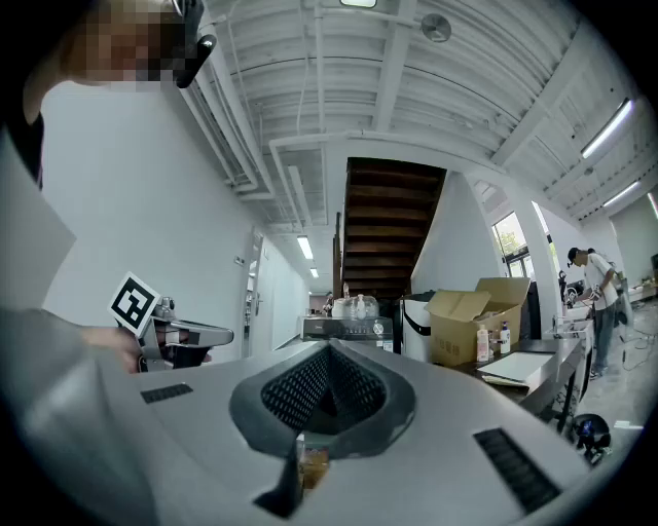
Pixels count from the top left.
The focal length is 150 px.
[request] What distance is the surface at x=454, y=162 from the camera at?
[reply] About 1.25 m.
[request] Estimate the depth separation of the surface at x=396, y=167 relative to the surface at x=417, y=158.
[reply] About 0.29 m.
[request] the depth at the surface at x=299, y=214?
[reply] About 2.36 m.
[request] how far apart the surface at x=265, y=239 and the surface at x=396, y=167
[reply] About 2.12 m.
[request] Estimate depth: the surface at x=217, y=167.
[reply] About 1.25 m.
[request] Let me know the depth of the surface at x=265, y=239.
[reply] About 2.37 m.
